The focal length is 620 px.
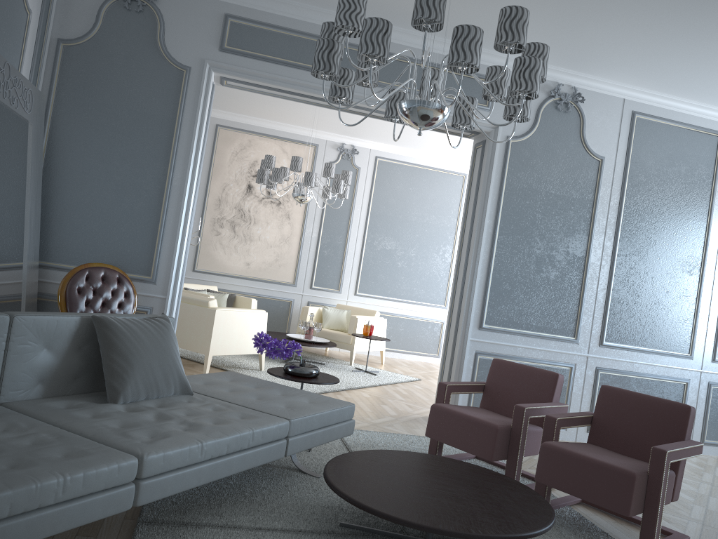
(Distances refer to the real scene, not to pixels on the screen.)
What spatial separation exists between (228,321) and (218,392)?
2.46m

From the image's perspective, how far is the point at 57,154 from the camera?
3.92 metres

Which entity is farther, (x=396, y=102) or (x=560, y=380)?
(x=560, y=380)

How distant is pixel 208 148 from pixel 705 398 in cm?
590

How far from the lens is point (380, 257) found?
321 inches

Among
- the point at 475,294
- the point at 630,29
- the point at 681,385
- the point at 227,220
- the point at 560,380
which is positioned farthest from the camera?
the point at 227,220

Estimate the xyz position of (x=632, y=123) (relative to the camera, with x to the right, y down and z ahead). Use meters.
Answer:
(2.12, -1.04, 4.82)

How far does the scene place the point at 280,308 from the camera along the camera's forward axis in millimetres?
7866

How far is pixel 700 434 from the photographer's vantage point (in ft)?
16.3

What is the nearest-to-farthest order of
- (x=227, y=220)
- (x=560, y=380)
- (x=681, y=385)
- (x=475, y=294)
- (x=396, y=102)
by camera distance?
(x=396, y=102) < (x=560, y=380) < (x=475, y=294) < (x=681, y=385) < (x=227, y=220)

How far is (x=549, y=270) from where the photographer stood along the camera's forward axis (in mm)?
4676

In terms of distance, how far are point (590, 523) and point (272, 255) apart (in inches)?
218

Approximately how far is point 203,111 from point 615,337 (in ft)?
11.4

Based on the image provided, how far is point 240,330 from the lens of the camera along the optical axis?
17.6 feet

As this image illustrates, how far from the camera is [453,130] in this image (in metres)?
4.68

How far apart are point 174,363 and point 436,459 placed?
1.22 metres

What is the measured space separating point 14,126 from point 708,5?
150 inches

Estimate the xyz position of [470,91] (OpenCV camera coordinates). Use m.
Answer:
(0.81, -1.22, 4.53)

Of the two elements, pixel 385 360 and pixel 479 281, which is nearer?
pixel 479 281

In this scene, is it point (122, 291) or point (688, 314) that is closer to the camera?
point (122, 291)

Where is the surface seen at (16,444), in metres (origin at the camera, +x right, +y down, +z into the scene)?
(-0.97, 0.53, 1.76)

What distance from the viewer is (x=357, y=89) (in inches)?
171

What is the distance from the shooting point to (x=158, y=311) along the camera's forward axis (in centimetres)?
406
